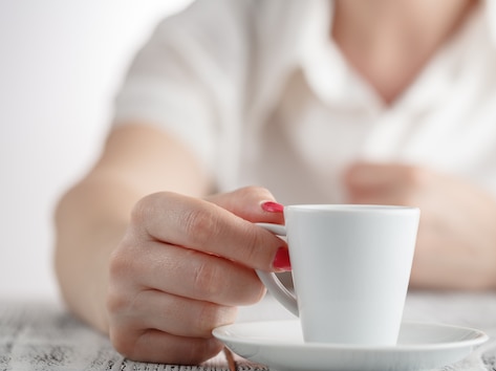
Q1. Camera-to-white saucer range? (Unit: centimetres) Format: JSON
A1. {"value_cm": 58.3}

Q2. The white saucer at 350,357 is how far from the white coffee cup at 347,269? (Unit: centimetres) Format: JSON
A2. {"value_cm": 4.9}

Q3. Depth of the spot at pixel 325,227 from the viewer? (Unit: centimetres) Format: JSON
A3. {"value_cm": 60.9}

